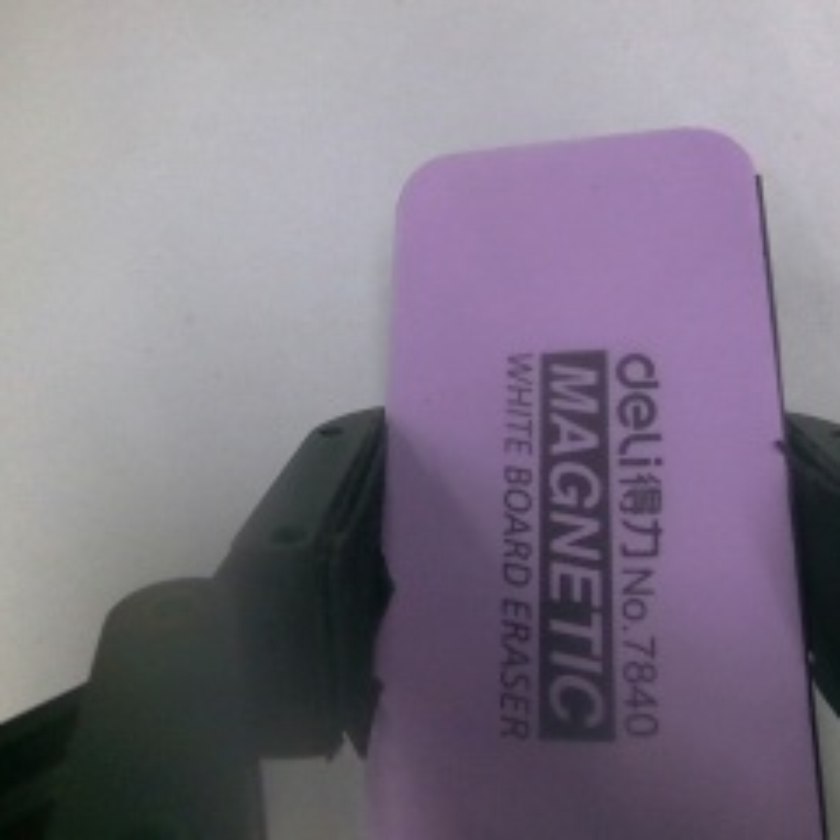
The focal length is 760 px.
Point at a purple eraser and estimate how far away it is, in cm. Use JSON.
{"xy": [596, 705], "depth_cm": 7.5}
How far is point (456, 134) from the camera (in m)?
0.147
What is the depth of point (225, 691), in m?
0.053
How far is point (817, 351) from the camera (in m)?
0.127
